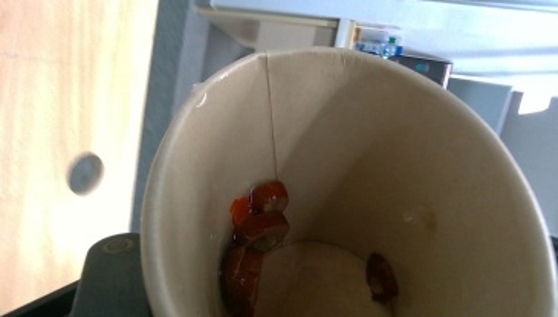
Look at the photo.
<question>So how far away from us is the paper cup seen at (344, 199) in this picture? I need it in metres. Roughly is fine.</question>
<answer>0.12 metres</answer>
<question>does the surface at (548, 25) sit further than 0.6 metres away from the lens
Write 1 for yes and 0 for no.</question>
<answer>1</answer>
<question>distance camera the surface at (373, 63)
I need it in metres. Roughly is fine.</question>
<answer>0.09 metres</answer>
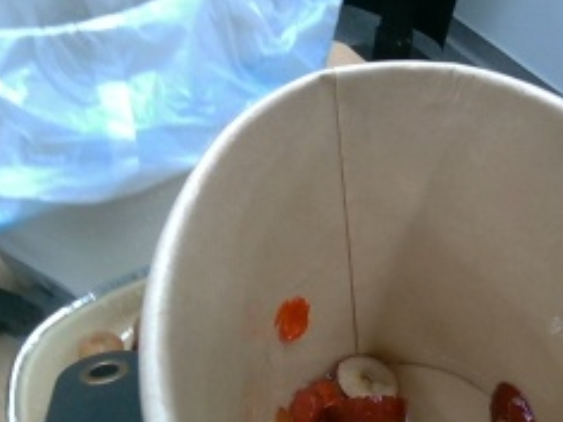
<question>So how far away from us is the surface at (454, 48) in this picture? I need it in metres. Roughly is fine.</question>
<answer>1.83 metres</answer>
<question>does the surface at (34, 94) sit further than 0.5 metres away from the lens
Write 1 for yes and 0 for no.</question>
<answer>0</answer>
<question>distance camera the surface at (115, 141)
I need it in metres. Roughly is fine.</question>
<answer>0.22 metres</answer>
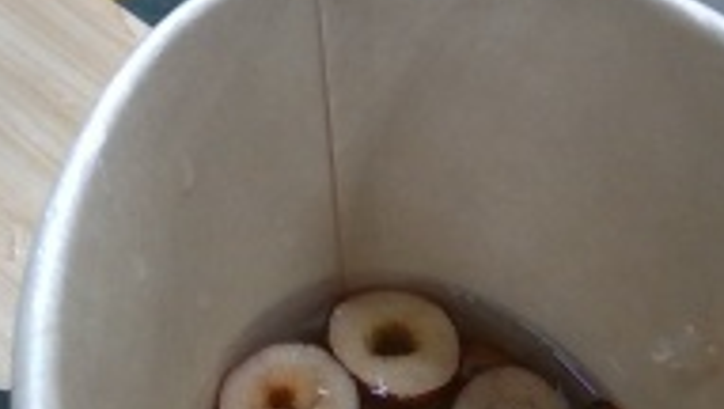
<question>So how far away from us is the surface at (13, 285) in this picture? I need it in metres. Roughly is fine.</question>
<answer>0.38 metres</answer>
<question>does the surface at (58, 92) sit further than 0.3 metres away from the lens
Write 1 for yes and 0 for no.</question>
<answer>1</answer>
<question>distance camera the surface at (54, 115)
I need it in metres. Roughly is fine.</question>
<answer>0.47 metres</answer>
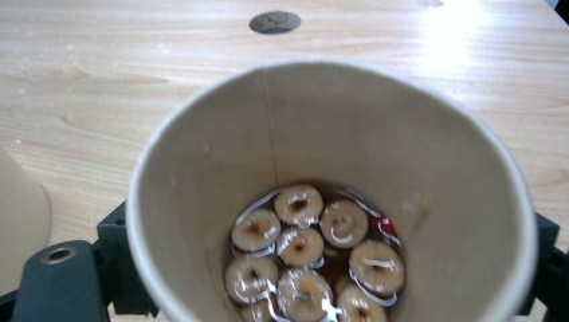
<question>So how far away from us is the surface at (51, 149) in this picture? I need it in metres. Roughly is fine.</question>
<answer>0.18 metres</answer>
<question>does the surface at (150, 73) sit further than 0.1 metres away from the lens
Write 1 for yes and 0 for no.</question>
<answer>1</answer>
<question>distance camera the surface at (553, 211)
I need it in metres. Roughly is fine.</question>
<answer>0.14 metres</answer>
